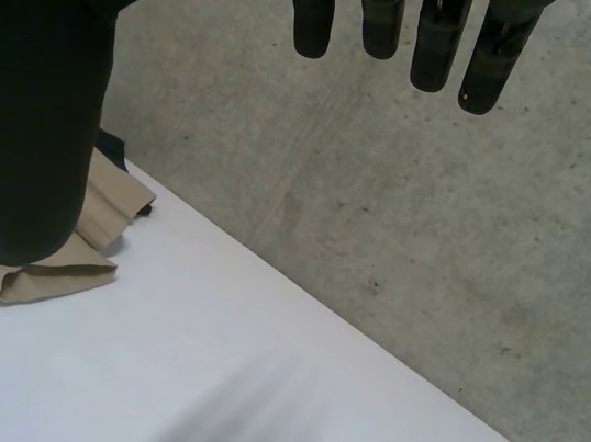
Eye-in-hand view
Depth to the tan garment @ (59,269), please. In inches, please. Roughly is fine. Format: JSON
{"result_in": 16}
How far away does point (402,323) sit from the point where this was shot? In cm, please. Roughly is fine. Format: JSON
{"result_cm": 67}
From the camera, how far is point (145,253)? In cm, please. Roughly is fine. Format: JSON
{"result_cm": 55}
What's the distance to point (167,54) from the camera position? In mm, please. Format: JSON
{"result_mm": 783}
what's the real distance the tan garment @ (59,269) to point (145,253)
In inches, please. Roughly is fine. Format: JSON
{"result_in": 6}
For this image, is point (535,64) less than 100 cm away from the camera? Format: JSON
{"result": true}
